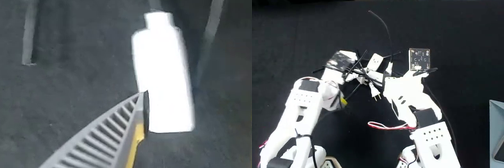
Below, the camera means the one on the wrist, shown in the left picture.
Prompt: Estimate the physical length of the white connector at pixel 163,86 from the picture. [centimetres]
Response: approximately 5.7 centimetres

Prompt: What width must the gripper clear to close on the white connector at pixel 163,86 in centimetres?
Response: approximately 2.4 centimetres

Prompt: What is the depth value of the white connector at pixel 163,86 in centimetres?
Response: approximately 13.3 centimetres

